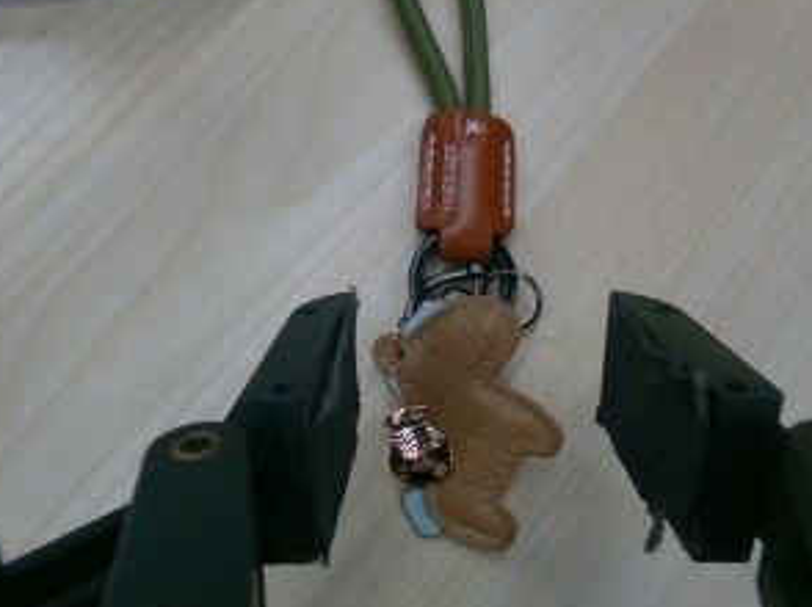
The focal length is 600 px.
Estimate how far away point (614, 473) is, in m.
0.145
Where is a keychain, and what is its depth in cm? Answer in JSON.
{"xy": [468, 426], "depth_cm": 13.6}
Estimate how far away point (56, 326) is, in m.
0.149
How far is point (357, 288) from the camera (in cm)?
15.4
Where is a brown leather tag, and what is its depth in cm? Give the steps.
Location: (443, 360)
Edge pixels: (439, 313), (516, 529)
Size in the image = sqrt((516 - 439)^2 + (529 - 313)^2) = 229 px
Actual size: about 5.1 cm
Distance from the camera = focal length * actual size / size in the image = 600 * 5.1 / 229 = 13.4 cm
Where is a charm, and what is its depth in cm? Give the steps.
Location: (418, 445)
Edge pixels: (414, 405), (423, 482)
Size in the image = sqrt((423 - 414)^2 + (482 - 405)^2) = 78 px
Actual size: about 1.7 cm
Distance from the camera = focal length * actual size / size in the image = 600 * 1.7 / 78 = 13.1 cm
